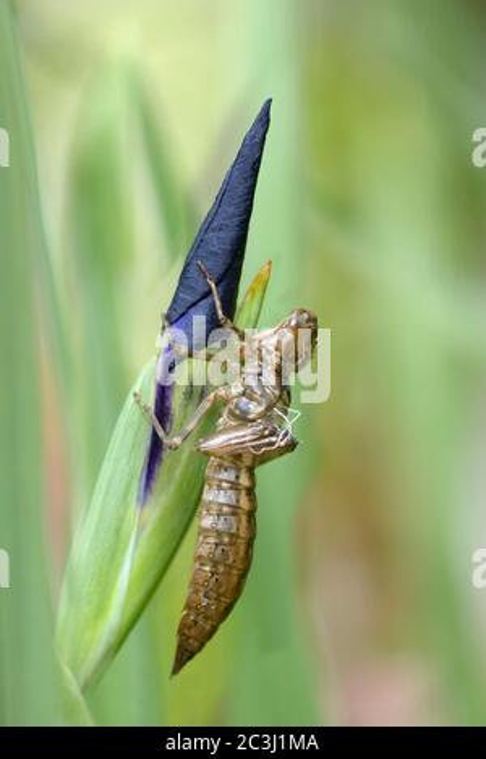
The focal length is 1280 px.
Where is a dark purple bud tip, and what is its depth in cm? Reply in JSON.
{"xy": [222, 271], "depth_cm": 14.2}
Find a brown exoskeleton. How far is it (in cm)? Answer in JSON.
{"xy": [234, 468], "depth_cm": 16.2}
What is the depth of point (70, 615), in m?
0.14
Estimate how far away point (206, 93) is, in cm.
18.3
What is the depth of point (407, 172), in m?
0.19
